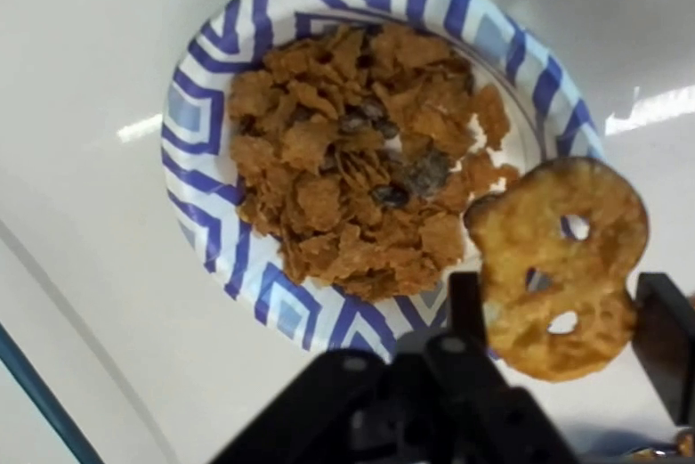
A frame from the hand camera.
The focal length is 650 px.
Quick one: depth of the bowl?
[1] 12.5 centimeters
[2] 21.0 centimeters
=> [2] 21.0 centimeters
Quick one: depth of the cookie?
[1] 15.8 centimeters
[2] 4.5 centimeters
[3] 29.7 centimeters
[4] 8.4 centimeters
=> [1] 15.8 centimeters
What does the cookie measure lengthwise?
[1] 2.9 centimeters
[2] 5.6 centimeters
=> [2] 5.6 centimeters
